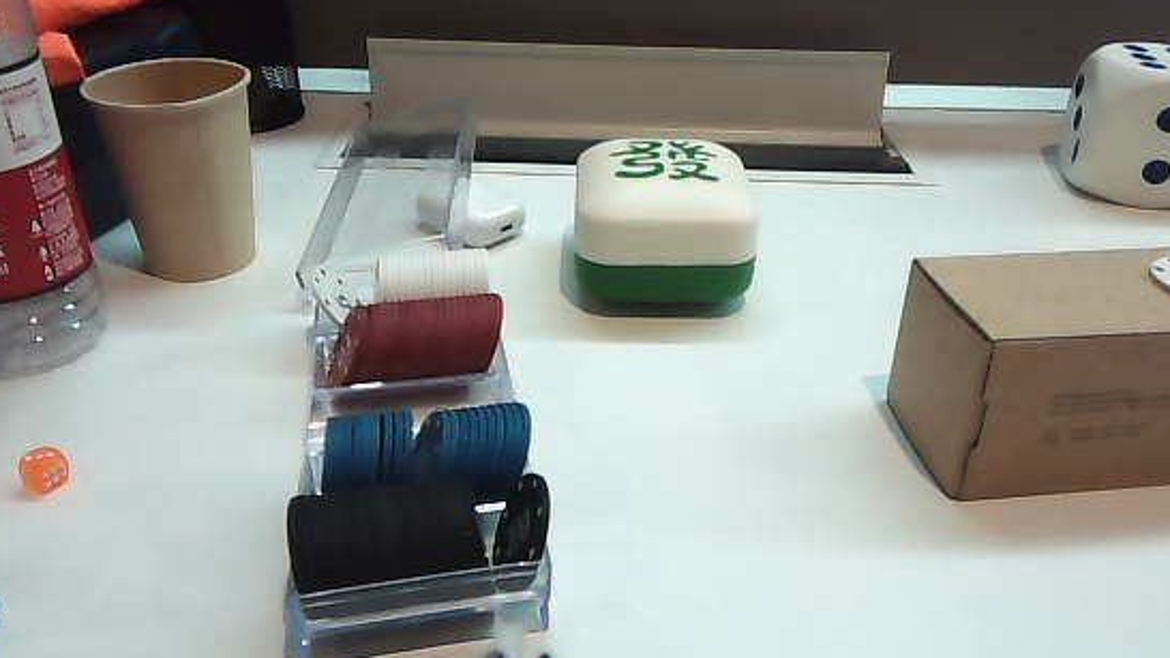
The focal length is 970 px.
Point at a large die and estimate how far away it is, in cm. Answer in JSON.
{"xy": [1156, 110], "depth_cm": 56.5}
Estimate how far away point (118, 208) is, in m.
0.528
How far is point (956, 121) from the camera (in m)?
0.729
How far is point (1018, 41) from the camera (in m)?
0.722
